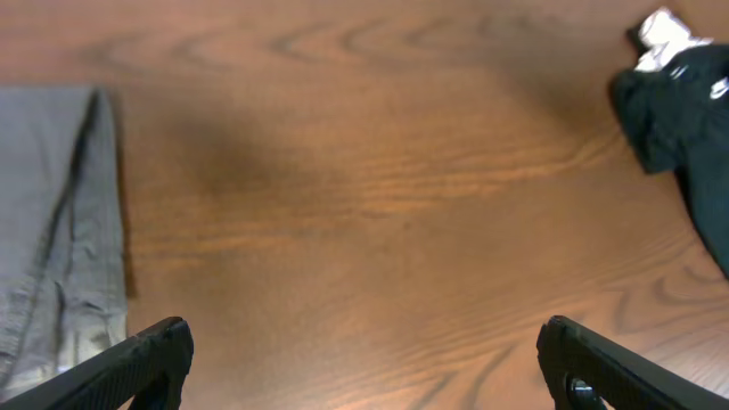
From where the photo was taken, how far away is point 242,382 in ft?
1.074

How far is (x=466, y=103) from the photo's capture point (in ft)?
1.699

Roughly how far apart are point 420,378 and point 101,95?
0.411m

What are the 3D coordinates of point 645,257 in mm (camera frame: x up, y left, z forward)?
(-74, -389, 513)

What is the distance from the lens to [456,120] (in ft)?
1.648

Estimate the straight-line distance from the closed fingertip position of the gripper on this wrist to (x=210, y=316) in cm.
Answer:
29.1

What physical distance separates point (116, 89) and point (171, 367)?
1.327 feet

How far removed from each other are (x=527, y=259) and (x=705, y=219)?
1.123 feet

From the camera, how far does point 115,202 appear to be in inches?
12.82

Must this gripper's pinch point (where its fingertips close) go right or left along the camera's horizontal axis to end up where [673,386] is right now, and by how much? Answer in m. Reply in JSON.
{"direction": "right", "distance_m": 0.053}

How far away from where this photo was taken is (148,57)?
409 millimetres

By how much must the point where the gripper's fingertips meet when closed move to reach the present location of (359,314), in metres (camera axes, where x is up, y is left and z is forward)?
(-0.078, 0.007, 0.282)

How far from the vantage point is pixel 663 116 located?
0.589 metres

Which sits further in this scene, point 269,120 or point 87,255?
point 269,120

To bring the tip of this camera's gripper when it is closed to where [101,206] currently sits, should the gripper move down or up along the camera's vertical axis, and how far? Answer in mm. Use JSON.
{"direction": "up", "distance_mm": 33}

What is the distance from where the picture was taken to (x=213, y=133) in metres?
0.400

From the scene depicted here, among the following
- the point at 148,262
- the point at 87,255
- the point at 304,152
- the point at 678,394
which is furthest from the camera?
the point at 304,152

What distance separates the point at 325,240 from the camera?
0.394 metres

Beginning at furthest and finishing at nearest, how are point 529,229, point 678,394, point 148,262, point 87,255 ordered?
point 529,229 > point 148,262 > point 87,255 > point 678,394

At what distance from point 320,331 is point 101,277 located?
192 mm

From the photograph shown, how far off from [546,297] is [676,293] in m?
0.221

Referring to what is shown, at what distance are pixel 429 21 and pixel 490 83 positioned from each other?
0.433 feet

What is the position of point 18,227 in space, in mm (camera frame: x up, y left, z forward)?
(-16, 257, 269)

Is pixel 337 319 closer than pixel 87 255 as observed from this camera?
No

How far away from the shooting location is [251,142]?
16.08 inches

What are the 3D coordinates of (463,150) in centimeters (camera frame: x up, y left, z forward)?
(7.2, -12.6, 48.7)

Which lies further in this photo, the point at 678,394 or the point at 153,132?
the point at 153,132
